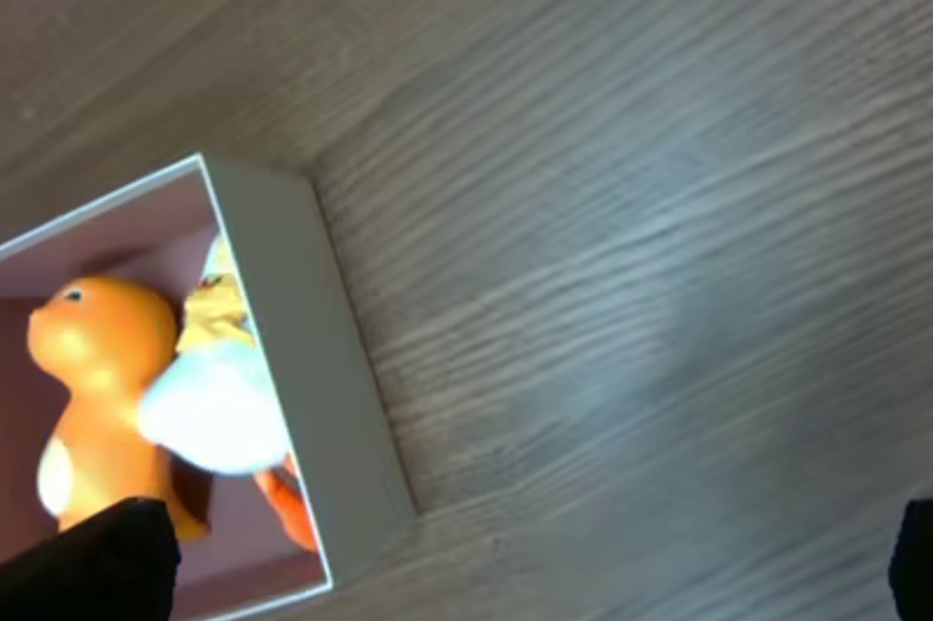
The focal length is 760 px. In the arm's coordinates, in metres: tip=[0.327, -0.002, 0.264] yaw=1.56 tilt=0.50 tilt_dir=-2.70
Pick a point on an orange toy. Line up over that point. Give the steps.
Orange toy: at (101, 335)
Where the gripper would land: (659, 349)
Gap right in the image ≈ -0.271 m
Gap up in the image ≈ 0.004 m
Image right, in the arm's axes = (cos(yaw), sin(yaw)) = (cos(1.56), sin(1.56)) = (0.011, 1.000)
Image up, in the arm's axes = (-sin(yaw), cos(yaw)) = (-1.000, 0.011)
Move = gap right × image right + gap up × image up = -0.271 × (0.011, 1.000) + 0.004 × (-1.000, 0.011) = (-0.007, -0.271) m
Target = tip + move = (0.327, -0.002) + (-0.007, -0.271) = (0.320, -0.273) m
Length of the move = √((-0.007)² + (-0.271)²) = 0.271 m
Already lined up (within 0.02 m)? 0.271 ≥ 0.02, so no
